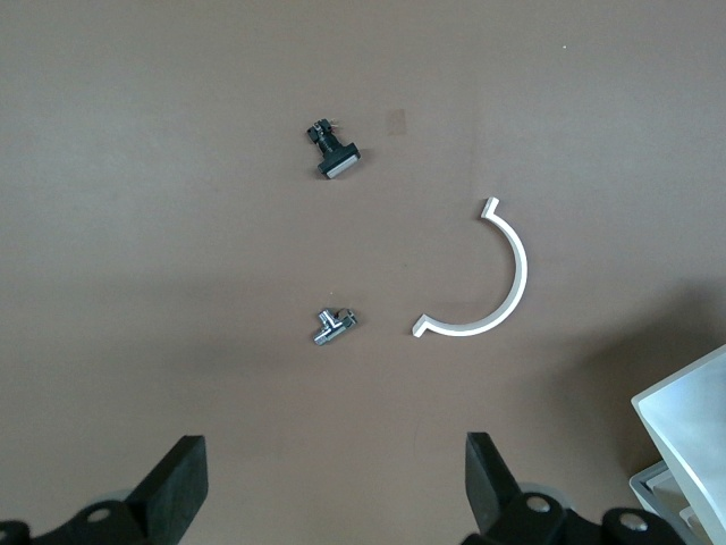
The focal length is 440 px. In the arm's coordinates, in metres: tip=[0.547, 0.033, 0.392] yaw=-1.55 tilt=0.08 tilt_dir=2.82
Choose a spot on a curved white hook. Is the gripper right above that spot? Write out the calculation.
Curved white hook: at (497, 317)
Going straight down, the gripper lands at: (367, 273)
Error right in the picture ≈ 0.162 m
Error up in the picture ≈ -0.055 m
Picture right, in the arm's axes = (cos(yaw), sin(yaw)) = (cos(-1.55), sin(-1.55)) = (0.021, -1.000)
Picture up, in the arm's axes = (-sin(yaw), cos(yaw)) = (1.000, 0.021)
Move = error right × picture right + error up × picture up = 0.162 × (0.021, -1.000) + (-0.055) × (1.000, 0.021) = (-0.052, -0.163) m
New position = tip + move = (0.547, 0.033) + (-0.052, -0.163) = (0.495, -0.130) m
Distance to move = √((-0.052)² + (-0.163)²) = 0.171 m
Lined up (within 0.02 m)? 0.171 ≥ 0.02, so no
